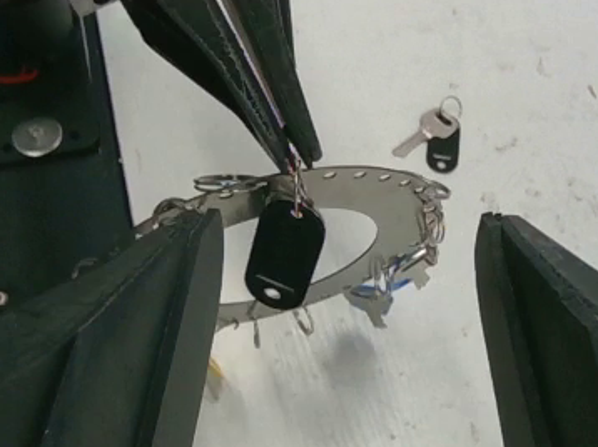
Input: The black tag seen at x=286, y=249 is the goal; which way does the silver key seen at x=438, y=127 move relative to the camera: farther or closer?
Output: closer
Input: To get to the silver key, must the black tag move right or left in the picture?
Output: right
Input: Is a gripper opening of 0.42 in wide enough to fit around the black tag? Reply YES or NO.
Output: NO
